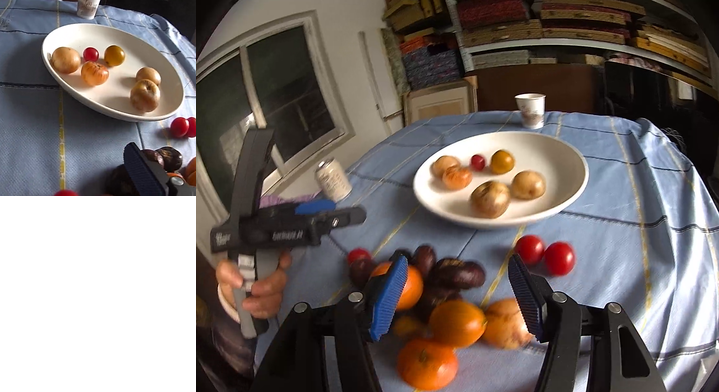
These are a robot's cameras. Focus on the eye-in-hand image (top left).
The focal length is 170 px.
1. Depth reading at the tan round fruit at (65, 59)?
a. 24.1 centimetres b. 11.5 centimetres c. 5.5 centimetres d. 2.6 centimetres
a.
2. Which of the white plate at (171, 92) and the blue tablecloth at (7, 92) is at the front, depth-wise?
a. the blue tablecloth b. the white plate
a.
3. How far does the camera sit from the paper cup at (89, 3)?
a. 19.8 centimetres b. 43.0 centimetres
b.
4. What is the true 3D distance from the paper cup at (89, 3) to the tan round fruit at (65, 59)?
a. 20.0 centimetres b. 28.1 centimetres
b.
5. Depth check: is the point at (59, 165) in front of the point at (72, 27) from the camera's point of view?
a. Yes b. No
a.
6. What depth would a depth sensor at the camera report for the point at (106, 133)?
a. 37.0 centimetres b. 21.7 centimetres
b.
